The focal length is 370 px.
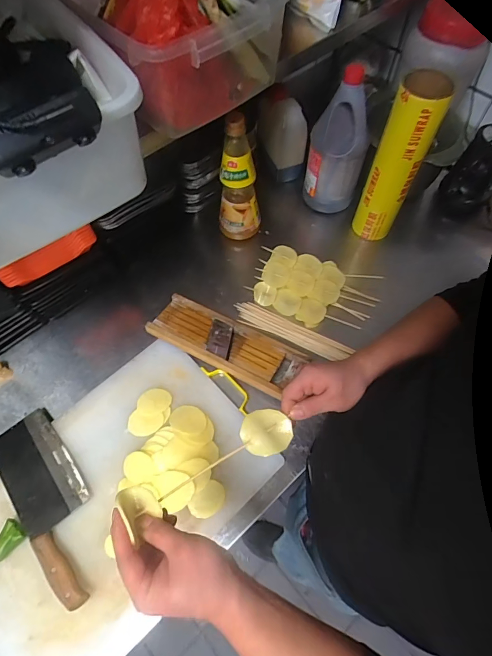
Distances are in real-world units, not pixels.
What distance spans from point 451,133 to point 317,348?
28.68 inches

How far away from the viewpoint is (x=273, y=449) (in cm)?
41.5

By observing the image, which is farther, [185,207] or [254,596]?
[185,207]

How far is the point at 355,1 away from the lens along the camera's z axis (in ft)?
2.438

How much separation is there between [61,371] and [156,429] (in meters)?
0.236

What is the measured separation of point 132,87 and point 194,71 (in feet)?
0.452

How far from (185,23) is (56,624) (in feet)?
2.706

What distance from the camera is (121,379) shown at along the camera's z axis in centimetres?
68.1

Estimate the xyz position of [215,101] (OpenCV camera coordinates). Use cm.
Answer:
(-4.6, -34.1, 55.7)

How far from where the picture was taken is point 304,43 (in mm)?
697

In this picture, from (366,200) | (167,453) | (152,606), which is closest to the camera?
(152,606)

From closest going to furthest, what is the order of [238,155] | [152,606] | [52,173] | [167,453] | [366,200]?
[152,606], [52,173], [167,453], [238,155], [366,200]

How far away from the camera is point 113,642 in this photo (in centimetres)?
51.3

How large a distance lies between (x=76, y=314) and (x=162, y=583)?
58.3cm

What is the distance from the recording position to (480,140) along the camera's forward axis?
0.776m

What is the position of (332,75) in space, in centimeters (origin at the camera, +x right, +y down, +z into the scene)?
(23.3, -68.3, 100.0)

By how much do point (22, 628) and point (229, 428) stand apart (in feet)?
1.324

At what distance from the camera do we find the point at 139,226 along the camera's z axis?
0.799 meters

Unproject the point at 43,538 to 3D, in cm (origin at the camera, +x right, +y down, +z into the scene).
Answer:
(-30.7, 31.8, 55.7)

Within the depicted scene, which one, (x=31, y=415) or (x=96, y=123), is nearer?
(x=96, y=123)

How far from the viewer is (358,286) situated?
31.06 inches

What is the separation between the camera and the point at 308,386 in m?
0.443
